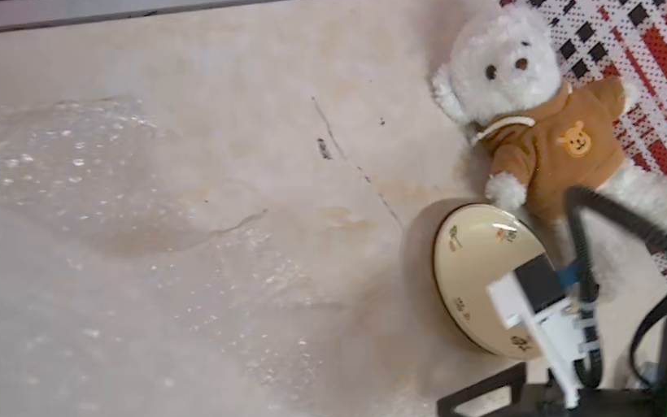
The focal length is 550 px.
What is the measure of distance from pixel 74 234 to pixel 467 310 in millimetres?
309

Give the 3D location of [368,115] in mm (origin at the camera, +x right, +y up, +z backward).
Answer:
(41, 85, -564)

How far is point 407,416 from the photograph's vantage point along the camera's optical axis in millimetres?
436

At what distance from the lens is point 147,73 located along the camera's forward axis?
48.4 cm

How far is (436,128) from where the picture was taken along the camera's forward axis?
0.596 metres

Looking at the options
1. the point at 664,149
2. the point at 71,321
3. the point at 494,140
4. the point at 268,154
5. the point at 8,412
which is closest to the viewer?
the point at 8,412

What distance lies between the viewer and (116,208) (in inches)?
16.76

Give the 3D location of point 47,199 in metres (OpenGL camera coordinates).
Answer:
(-0.180, 0.002, -0.411)

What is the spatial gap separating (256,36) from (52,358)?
1.017ft

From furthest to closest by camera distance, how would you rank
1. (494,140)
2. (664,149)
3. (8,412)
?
(664,149) → (494,140) → (8,412)

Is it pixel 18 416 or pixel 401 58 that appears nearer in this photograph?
pixel 18 416

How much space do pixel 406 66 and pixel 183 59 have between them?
234 mm

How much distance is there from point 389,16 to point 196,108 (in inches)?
10.39

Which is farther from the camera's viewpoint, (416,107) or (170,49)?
(416,107)

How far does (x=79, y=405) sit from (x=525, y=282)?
283mm

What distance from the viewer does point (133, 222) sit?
0.425 m

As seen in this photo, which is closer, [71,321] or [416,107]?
[71,321]

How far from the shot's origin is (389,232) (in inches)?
20.13

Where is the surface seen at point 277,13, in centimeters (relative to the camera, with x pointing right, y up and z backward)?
(-4.5, 17.2, -57.1)

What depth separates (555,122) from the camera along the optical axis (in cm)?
55.3

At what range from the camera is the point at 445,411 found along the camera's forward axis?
42.1 centimetres

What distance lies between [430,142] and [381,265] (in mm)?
159

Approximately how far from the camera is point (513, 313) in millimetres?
336
